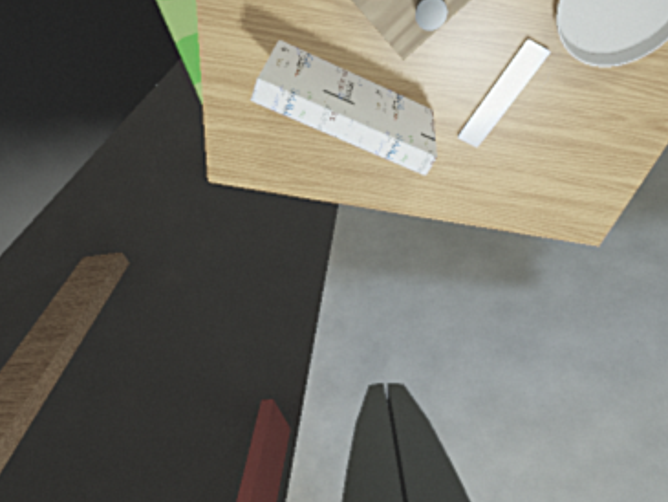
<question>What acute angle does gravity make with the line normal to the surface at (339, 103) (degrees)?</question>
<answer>89°</answer>
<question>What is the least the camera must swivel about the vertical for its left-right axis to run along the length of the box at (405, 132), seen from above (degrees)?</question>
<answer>22°</answer>
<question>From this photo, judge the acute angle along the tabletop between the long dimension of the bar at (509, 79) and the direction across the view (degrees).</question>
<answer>66°</answer>
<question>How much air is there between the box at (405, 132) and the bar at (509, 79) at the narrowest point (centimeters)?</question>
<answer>3 cm</answer>
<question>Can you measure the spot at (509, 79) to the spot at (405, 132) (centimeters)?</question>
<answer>11 cm</answer>
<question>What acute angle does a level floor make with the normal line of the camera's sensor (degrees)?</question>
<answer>48°</answer>
